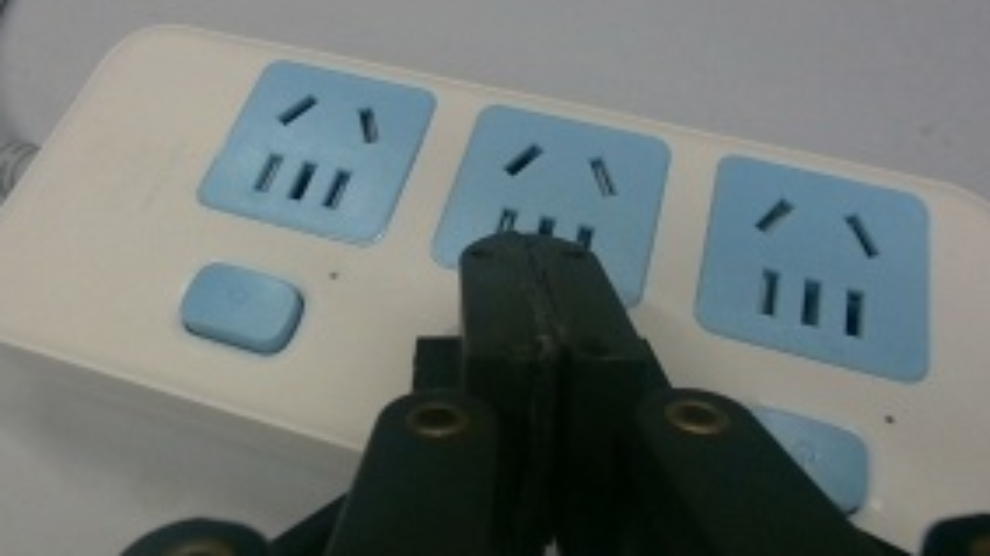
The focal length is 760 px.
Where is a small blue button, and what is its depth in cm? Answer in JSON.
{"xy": [243, 309], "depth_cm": 11.7}
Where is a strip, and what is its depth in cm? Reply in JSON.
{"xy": [148, 271], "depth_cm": 12.3}
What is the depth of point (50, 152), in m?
0.136
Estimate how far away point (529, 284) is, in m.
0.090
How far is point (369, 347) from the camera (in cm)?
11.5
